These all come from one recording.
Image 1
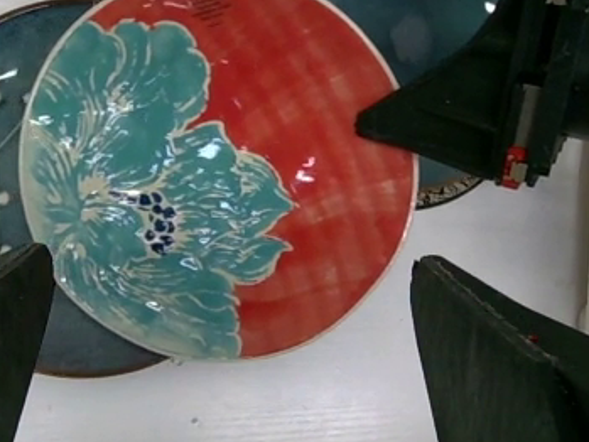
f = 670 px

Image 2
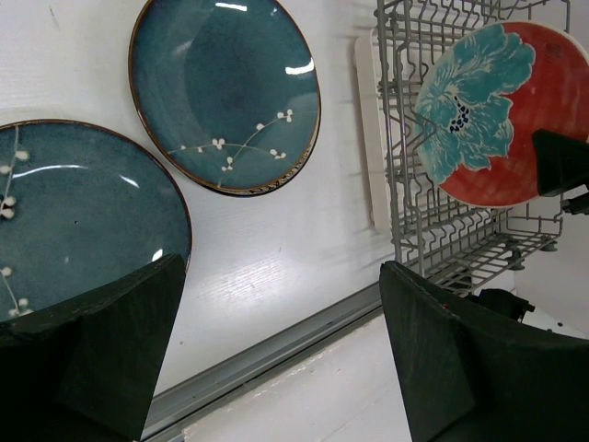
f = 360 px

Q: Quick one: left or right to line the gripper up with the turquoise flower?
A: right
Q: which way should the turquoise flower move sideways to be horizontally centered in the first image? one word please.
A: right
